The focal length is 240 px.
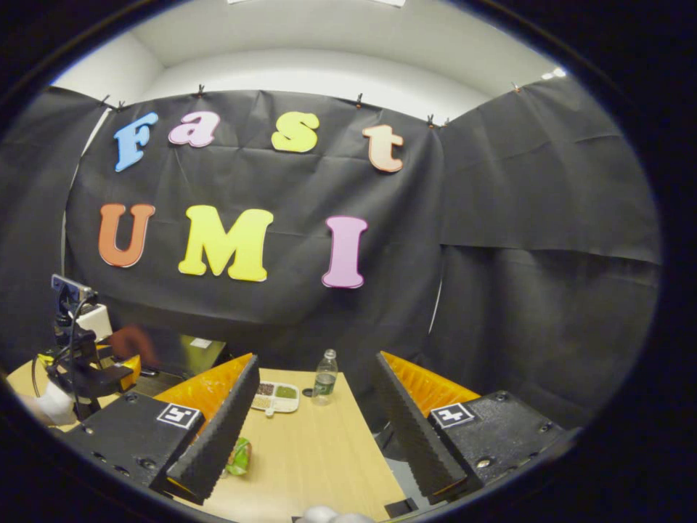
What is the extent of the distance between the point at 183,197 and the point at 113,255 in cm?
43.0

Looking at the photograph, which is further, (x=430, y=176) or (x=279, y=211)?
(x=430, y=176)

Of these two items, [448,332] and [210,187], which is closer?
[210,187]

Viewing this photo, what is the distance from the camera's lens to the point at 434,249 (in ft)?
3.237

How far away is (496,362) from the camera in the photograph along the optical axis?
0.603m

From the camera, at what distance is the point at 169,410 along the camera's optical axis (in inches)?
2.00

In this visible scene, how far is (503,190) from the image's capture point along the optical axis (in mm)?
690

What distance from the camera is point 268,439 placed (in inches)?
15.01

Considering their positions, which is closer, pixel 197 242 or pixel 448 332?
pixel 197 242

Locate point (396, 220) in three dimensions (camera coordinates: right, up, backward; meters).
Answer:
(0.202, 0.190, -0.938)

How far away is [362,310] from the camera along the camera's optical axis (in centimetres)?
90.4

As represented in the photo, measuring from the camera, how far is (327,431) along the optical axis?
0.454 metres

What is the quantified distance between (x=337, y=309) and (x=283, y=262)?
28.6 centimetres

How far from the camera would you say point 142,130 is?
546 millimetres

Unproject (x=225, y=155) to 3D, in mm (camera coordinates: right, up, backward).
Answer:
(-463, 480, -735)

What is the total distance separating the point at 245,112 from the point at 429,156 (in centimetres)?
89.4

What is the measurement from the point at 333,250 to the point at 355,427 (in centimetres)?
67.7

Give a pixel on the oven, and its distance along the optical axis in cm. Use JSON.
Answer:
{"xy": [186, 356], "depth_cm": 42.2}
